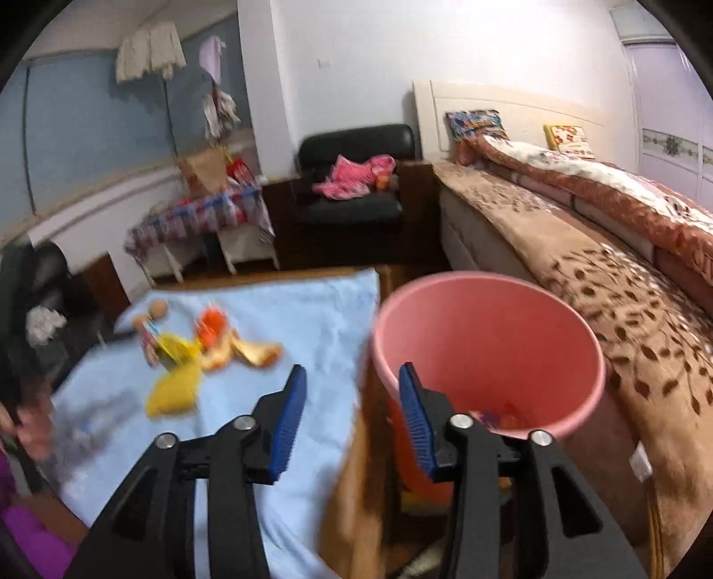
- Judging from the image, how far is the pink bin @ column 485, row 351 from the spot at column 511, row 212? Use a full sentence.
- The Euclidean distance from the pink bin @ column 485, row 351 to the spot at column 511, row 212 measures 44.6 cm.
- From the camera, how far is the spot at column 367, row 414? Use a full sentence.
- From the lens, the spot at column 367, row 414 is about 20.5 cm away.
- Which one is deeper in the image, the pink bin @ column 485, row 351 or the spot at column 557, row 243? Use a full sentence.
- Of the pair the spot at column 557, row 243 and the pink bin @ column 485, row 351, the one farther out is the spot at column 557, row 243.
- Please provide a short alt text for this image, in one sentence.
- A gripper reaches into a bedroom containing a covered table, a large tub, and a bed.
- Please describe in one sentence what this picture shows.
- The picture shows a gripper with two blue-tipped fingers in a lived-in room, facing a cloth-covered surface with assorted small items, a large pink tub, and a bed with patterned bedding.
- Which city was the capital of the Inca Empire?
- Cusco
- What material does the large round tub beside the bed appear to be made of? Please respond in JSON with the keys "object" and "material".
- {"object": "tub", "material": "plastic"}
